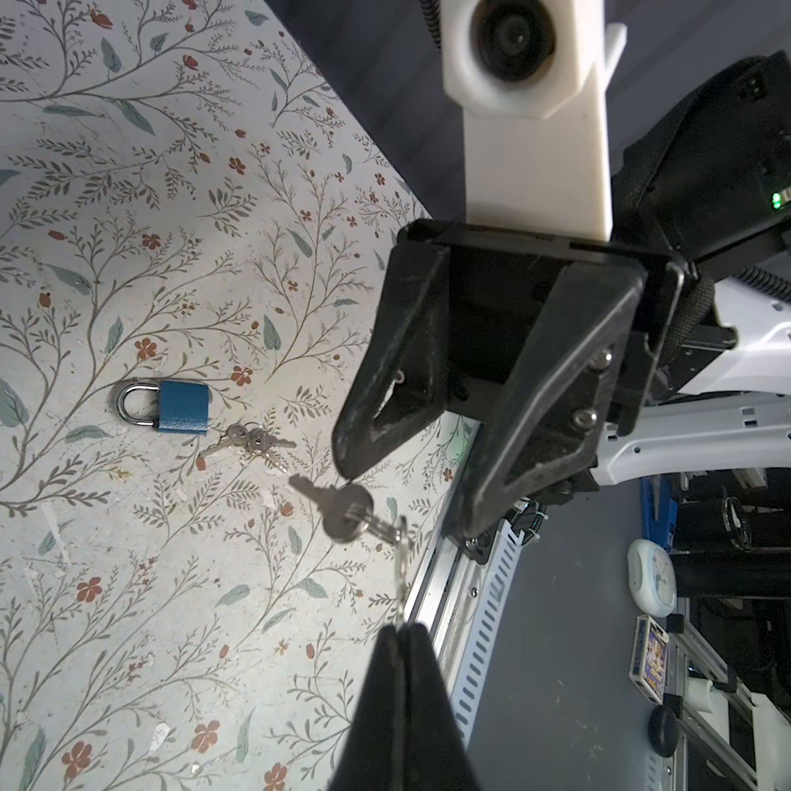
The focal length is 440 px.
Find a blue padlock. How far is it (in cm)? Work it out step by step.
Location: (182, 416)
Edges: (159, 431), (164, 380)
Apparent size = sqrt((164 - 159)^2 + (431 - 380)^2) = 51 px
True size ≈ 3.6 cm
Distance from the camera = focal length * true size / apparent size = 440 * 3.6 / 51 = 31.1 cm
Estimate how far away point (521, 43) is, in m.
0.110
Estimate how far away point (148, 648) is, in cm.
29.8
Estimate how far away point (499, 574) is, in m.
0.521
